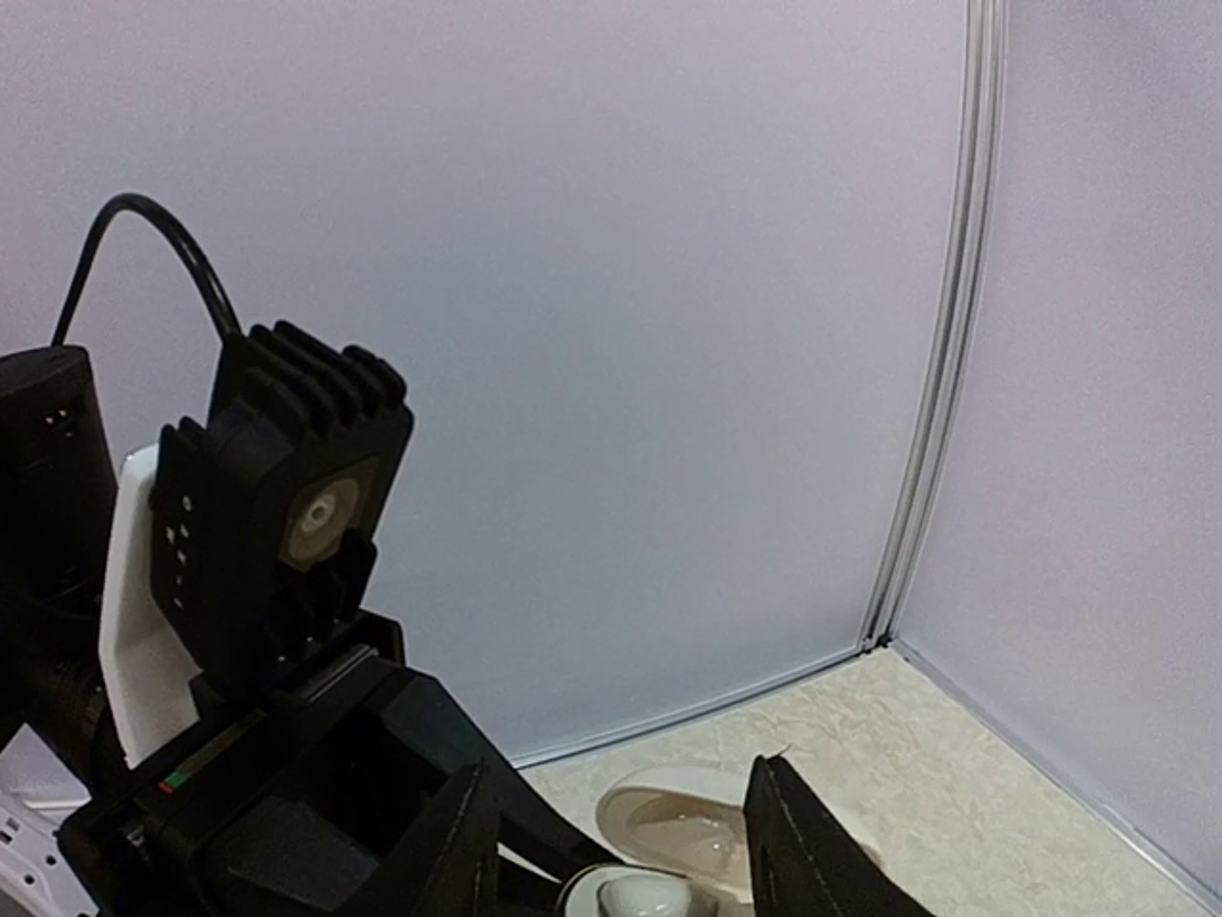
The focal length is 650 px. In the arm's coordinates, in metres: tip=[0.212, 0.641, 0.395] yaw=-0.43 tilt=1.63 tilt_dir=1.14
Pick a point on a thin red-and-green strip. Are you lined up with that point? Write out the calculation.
Thin red-and-green strip: pixel (180, 778)
Spot straight below the gripper: (616, 864)
Offset right in the image ~ -0.082 m
Offset up in the image ~ -0.003 m
Image right, in the arm's axes = (cos(yaw), sin(yaw)) = (cos(-0.43), sin(-0.43)) = (0.909, -0.417)
Image up, in the arm's axes = (-sin(yaw), cos(yaw)) = (0.417, 0.909)
Move = offset right * image right + offset up * image up = -0.082 * (0.909, -0.417) + (-0.003) * (0.417, 0.909) = (-0.076, 0.031) m
Goal = tip + move = (0.212, 0.641) + (-0.076, 0.031) = (0.136, 0.672) m
Distance to move = sqrt((-0.076)**2 + 0.031**2) = 0.082 m
Lined up (within 0.02 m)? 0.082 >= 0.02, so no
